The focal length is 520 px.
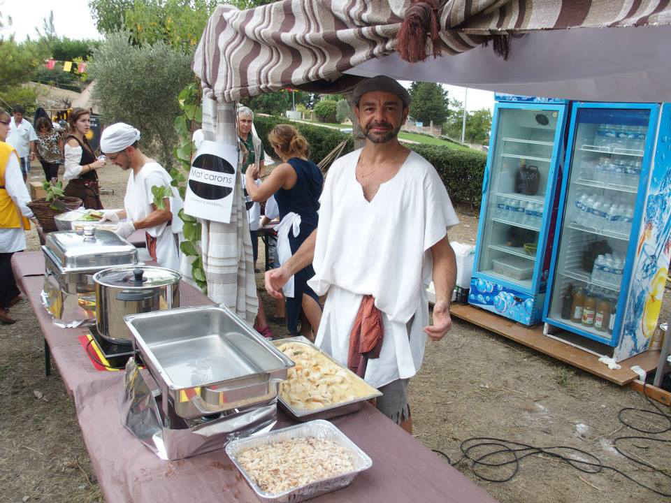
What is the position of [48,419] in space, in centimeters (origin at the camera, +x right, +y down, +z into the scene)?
(-188, 110, 344)

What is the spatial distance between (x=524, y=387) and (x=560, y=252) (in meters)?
1.39

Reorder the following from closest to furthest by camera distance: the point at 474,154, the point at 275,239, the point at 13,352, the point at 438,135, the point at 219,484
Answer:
the point at 219,484 < the point at 13,352 < the point at 275,239 < the point at 474,154 < the point at 438,135

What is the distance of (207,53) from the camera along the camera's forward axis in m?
2.76

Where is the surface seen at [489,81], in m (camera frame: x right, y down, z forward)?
(0.80, -0.89, 2.73)

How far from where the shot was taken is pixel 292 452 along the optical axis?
148 centimetres

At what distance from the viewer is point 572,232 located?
15.9ft

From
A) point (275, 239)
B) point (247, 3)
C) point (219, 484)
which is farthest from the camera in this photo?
point (247, 3)

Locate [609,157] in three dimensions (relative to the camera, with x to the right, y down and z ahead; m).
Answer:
(2.44, -0.84, 4.67)

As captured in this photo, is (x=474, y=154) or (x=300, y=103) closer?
(x=474, y=154)

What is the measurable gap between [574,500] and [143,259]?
10.1ft

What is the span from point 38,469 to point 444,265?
254 cm

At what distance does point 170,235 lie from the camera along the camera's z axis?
364 centimetres

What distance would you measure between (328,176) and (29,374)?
3.09 metres

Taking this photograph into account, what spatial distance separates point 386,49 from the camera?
1.71m

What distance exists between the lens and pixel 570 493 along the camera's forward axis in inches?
116

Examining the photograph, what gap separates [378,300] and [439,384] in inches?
89.2

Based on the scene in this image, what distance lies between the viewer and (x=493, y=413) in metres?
3.75

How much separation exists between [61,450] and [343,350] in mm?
1990

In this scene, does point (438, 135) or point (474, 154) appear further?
point (438, 135)

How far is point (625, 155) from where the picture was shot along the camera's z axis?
458 cm

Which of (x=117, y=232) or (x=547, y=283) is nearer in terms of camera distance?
(x=117, y=232)

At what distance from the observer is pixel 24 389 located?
377cm
